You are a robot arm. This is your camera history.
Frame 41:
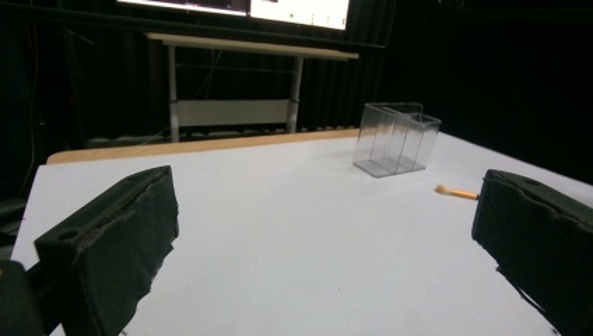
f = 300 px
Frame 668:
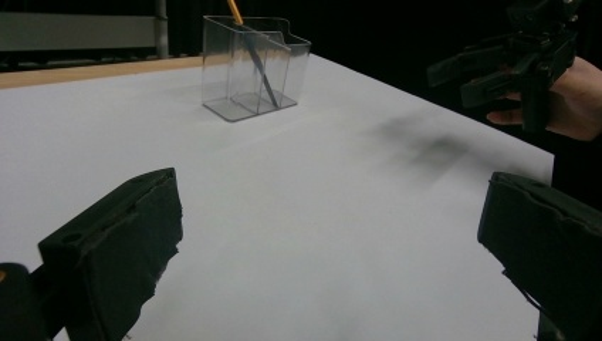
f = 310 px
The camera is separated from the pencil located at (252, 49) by 12.9 inches.
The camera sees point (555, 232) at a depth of 2.6 inches.
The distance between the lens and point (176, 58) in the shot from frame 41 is 72.8 inches.
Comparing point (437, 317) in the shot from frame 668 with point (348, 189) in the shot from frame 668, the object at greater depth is point (348, 189) in the shot from frame 668.
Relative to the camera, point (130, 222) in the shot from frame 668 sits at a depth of 2.7 inches.
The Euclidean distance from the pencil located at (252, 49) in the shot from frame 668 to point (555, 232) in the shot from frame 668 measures 12.4 inches.
